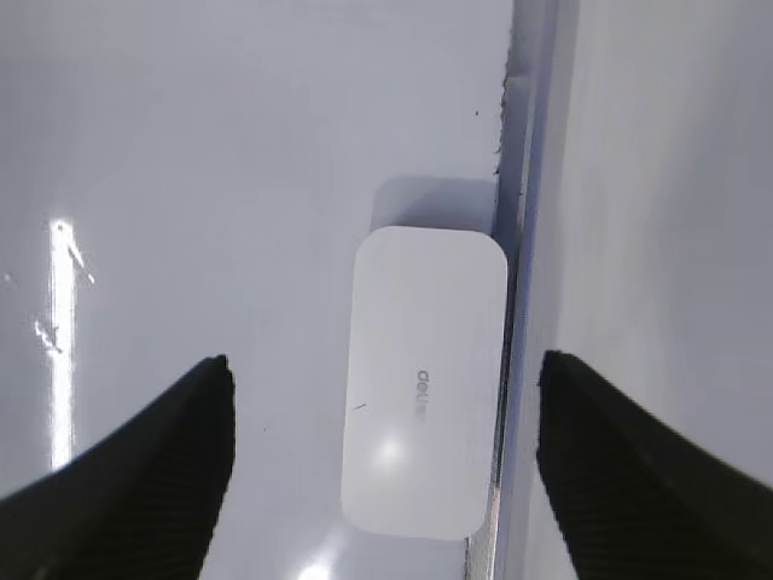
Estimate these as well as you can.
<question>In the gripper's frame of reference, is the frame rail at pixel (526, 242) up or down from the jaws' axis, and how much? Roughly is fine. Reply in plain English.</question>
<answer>The gripper should go 2 cm down.</answer>
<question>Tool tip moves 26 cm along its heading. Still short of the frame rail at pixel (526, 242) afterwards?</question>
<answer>no</answer>
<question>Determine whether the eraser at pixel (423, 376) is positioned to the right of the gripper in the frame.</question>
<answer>yes</answer>
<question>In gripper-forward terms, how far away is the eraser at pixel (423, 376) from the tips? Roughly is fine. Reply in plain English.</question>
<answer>10 cm in the pointing direction.</answer>
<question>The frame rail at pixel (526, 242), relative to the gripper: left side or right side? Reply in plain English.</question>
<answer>Right for the frame rail at pixel (526, 242).</answer>
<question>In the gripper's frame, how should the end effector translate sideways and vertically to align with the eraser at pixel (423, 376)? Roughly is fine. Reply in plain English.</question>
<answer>The gripper should go 2 cm right and 6 cm down.</answer>
